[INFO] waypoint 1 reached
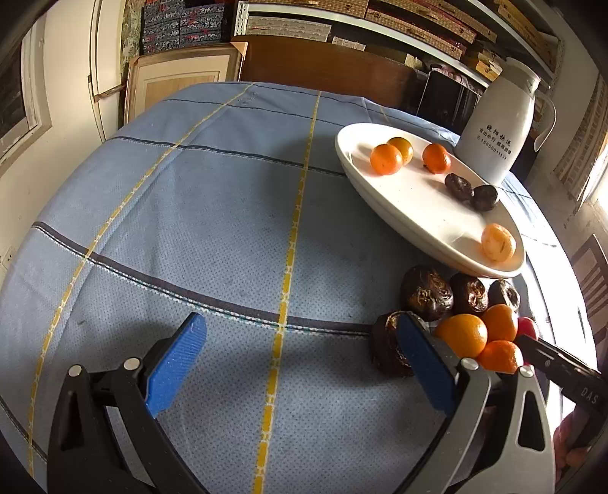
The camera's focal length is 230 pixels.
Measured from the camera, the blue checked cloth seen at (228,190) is 19 centimetres away.
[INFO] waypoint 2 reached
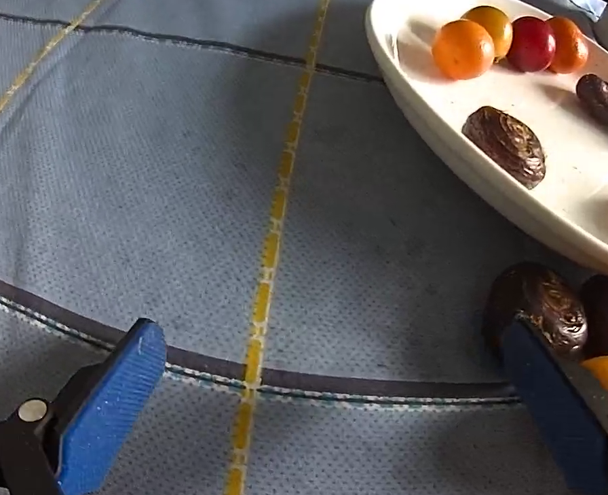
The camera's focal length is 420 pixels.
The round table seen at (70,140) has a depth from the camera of 16 centimetres.
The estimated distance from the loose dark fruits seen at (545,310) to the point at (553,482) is 6 centimetres.
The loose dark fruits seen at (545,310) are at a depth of 12 centimetres.
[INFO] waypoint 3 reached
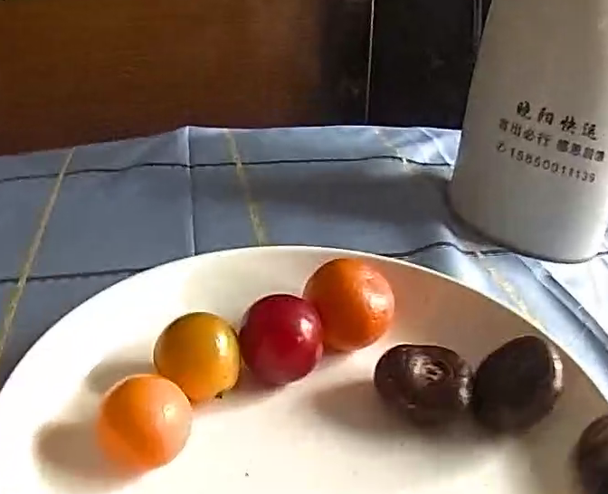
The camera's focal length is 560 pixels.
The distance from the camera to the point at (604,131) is 36 centimetres.
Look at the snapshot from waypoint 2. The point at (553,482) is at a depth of 11 centimetres.
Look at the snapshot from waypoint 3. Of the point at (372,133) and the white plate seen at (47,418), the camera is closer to the white plate seen at (47,418).
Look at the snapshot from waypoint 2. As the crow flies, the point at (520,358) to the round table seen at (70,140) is 19 centimetres.
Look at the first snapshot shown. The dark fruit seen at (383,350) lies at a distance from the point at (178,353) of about 10 centimetres.
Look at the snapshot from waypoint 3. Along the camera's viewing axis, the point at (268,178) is 47 centimetres out.
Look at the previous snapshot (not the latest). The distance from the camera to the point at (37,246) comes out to 13 centimetres.
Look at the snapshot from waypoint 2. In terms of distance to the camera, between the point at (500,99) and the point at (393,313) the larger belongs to the point at (500,99).
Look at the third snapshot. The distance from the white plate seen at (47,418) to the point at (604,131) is 39 centimetres.
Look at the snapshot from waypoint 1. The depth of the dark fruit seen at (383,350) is 11 centimetres.
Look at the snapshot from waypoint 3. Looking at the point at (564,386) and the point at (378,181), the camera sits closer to the point at (564,386).
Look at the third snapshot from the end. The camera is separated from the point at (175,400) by 9 centimetres.
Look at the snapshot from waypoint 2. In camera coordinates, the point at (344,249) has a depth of 15 centimetres.
